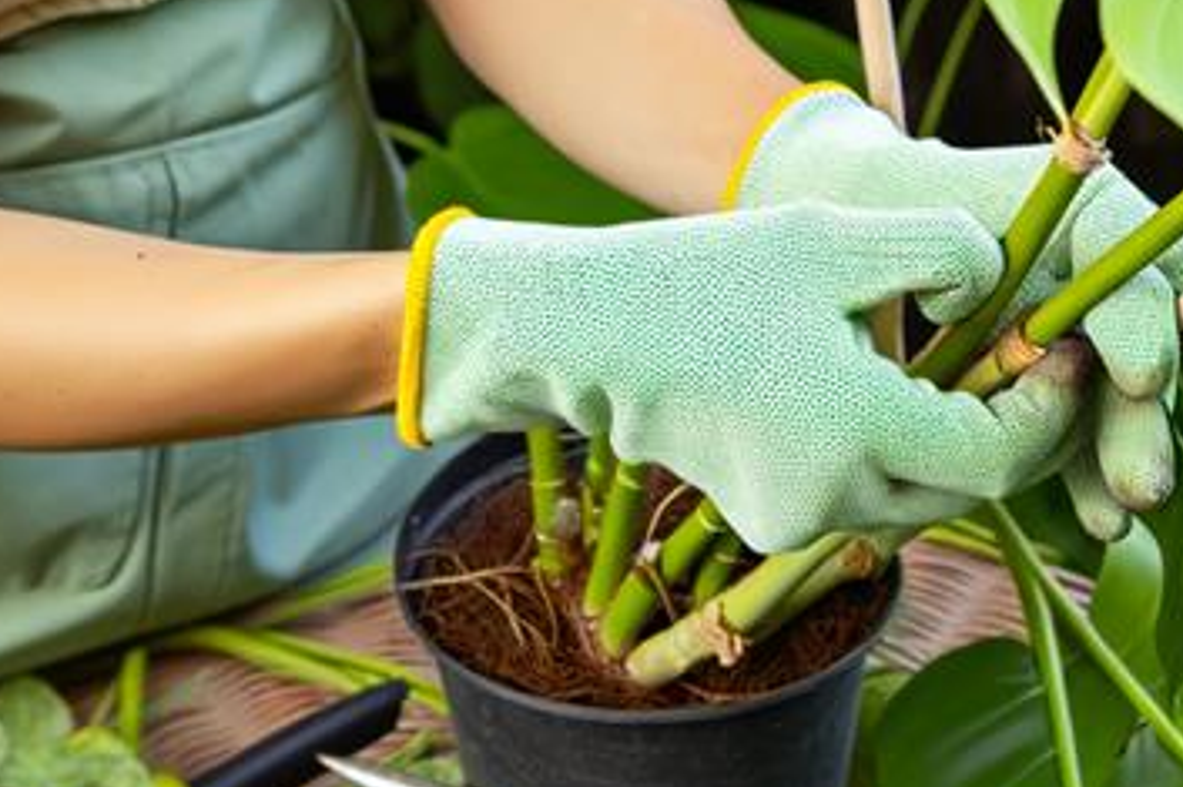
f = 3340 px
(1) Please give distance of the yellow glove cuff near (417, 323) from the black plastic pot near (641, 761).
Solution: 12.9 cm
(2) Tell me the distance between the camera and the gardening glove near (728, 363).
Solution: 81.9 cm
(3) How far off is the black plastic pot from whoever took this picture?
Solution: 86.4 cm
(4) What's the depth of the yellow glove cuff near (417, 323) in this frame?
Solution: 83.0 cm
